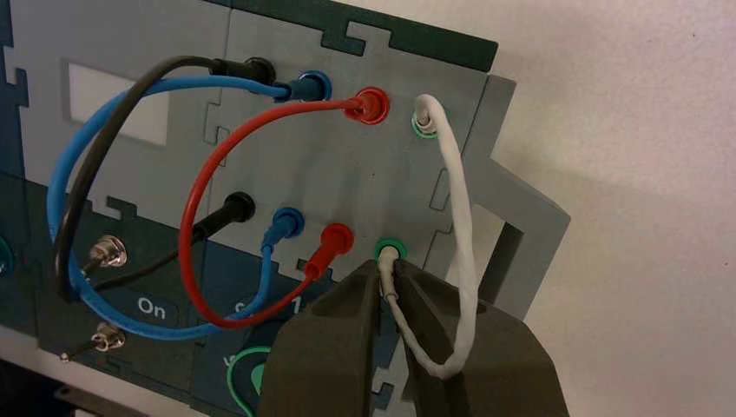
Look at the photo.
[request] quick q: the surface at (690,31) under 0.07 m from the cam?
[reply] No
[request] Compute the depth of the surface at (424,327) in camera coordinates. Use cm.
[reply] 9.2 cm
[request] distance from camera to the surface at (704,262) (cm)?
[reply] 21.6 cm
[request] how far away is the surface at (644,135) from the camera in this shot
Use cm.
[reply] 20.3 cm
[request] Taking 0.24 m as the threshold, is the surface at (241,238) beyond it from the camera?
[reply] No
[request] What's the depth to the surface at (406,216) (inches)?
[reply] 6.0 in
